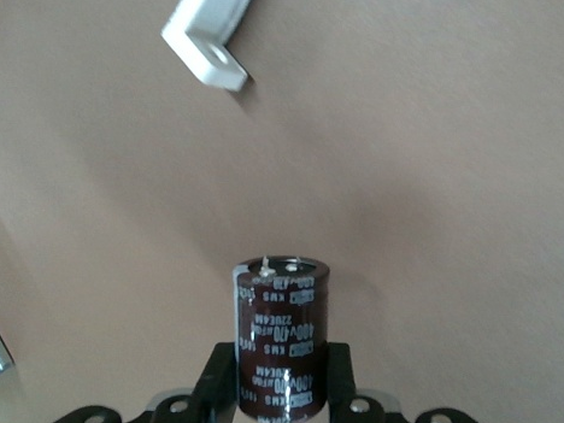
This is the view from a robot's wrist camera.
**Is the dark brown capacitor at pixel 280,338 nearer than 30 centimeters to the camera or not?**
Yes.

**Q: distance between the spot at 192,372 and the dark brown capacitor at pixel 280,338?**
Approximately 11.0 centimeters.

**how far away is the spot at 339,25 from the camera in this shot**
It's about 16.9 centimeters away.

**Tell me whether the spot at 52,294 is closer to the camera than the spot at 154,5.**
No.

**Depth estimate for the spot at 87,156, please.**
The spot at 87,156 sits about 22.2 centimeters away.

